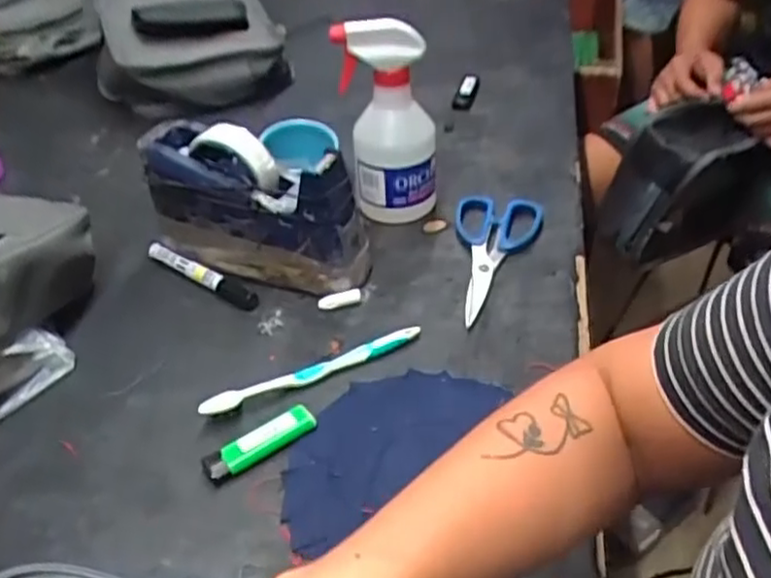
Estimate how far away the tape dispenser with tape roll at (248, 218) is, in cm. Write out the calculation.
Edges: (149, 189), (364, 227)
Physical size across the line of sight: about 19.5 cm
Size in the image = sqrt((364 - 149)^2 + (227 - 189)^2) = 218 px
Focal length: about 710 px
Distance = focal length * physical size / size in the image = 710 * 19.5 / 218 = 63.5 cm
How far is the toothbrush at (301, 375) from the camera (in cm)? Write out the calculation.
Edges: (197, 412), (419, 333)
Physical size across the line of sight: about 18.1 cm
Size in the image = sqrt((419 - 197)^2 + (412 - 333)^2) = 236 px
Distance = focal length * physical size / size in the image = 710 * 18.1 / 236 = 54.5 cm
